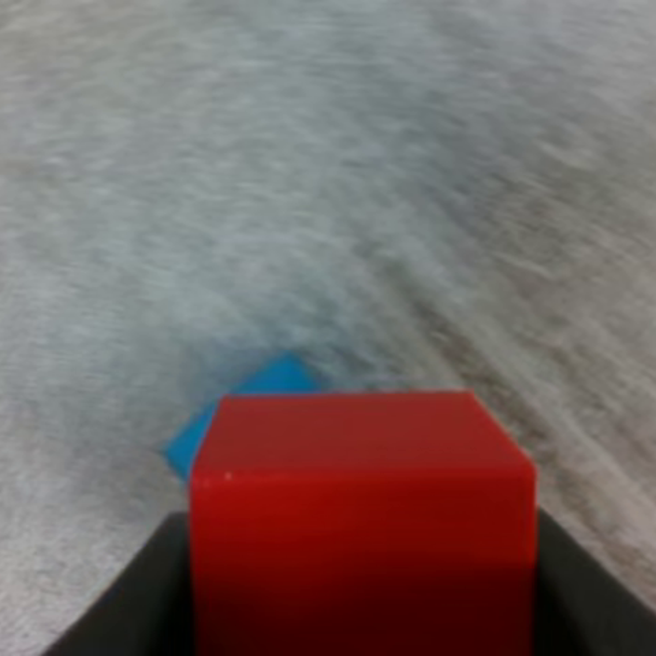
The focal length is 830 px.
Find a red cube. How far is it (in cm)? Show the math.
Location: (364, 522)
Opposite edges: (192, 524), (535, 524)
Span in pixels = 535 − 192 = 343 px
True span ≈ 3.8 cm
Depth = focal length × true span ÷ span in pixels = 830 × 3.8 ÷ 343 = 9.2 cm
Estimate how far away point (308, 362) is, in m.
0.24
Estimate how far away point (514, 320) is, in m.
0.24
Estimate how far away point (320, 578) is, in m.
0.09
